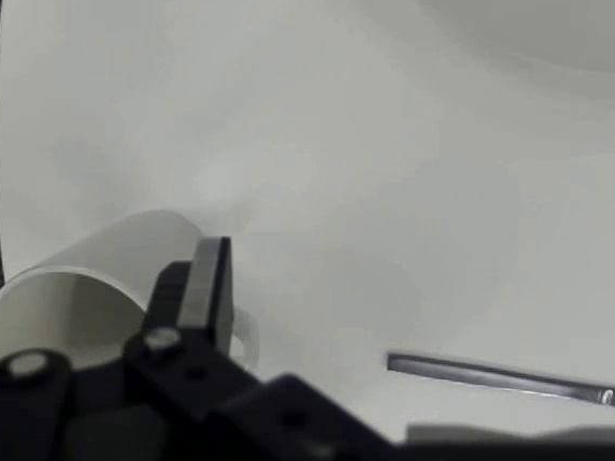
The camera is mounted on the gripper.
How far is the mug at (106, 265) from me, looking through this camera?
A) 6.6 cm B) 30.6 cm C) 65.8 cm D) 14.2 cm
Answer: B
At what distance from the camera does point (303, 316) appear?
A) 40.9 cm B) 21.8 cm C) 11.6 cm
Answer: A
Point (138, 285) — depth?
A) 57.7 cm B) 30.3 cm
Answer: B
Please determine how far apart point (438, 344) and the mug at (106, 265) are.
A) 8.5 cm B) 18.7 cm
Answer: B
